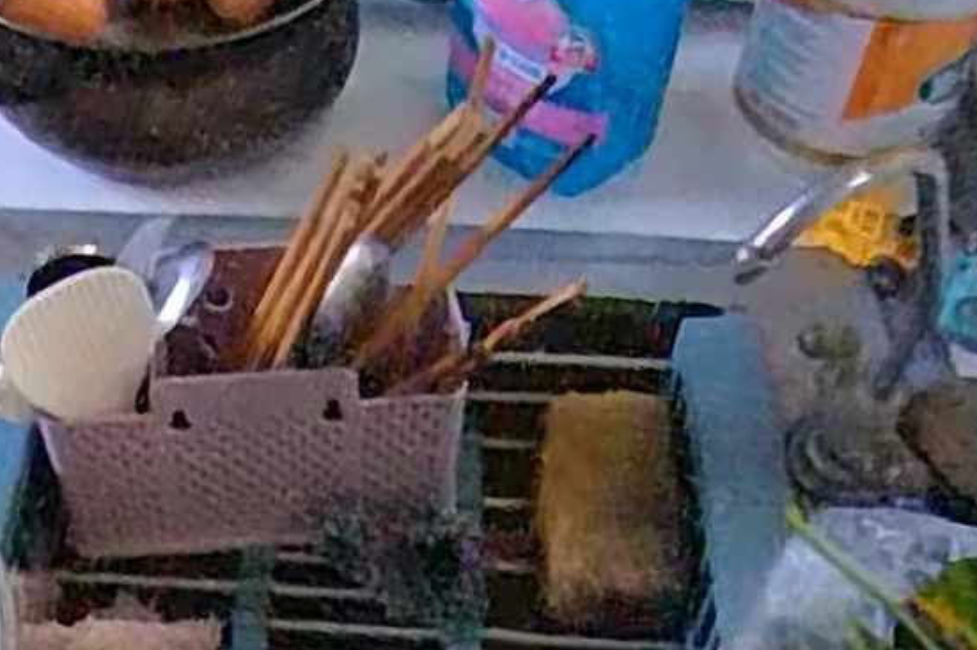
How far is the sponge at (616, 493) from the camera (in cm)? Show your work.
Edges: (583, 394), (592, 619)
Real size ≈ 10.8 cm
Apparent size = √((592 - 583)² + (619 - 394)²) = 225 px
Focal length ≈ 1330 px
Distance from the camera = focal length · real size / apparent size = 1330 · 10.8 / 225 = 63.8 cm
